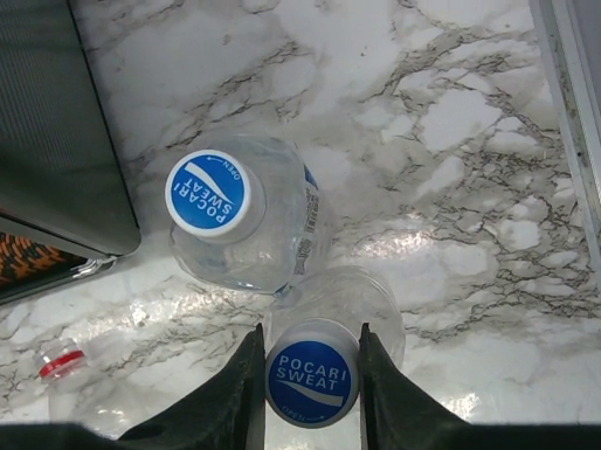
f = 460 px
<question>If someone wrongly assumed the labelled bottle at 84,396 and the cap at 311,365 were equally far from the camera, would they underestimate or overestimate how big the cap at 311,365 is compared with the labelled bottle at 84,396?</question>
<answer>overestimate</answer>
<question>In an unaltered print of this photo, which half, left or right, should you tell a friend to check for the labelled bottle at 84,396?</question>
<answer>left</answer>
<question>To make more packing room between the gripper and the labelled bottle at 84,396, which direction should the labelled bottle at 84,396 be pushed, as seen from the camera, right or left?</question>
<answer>left</answer>
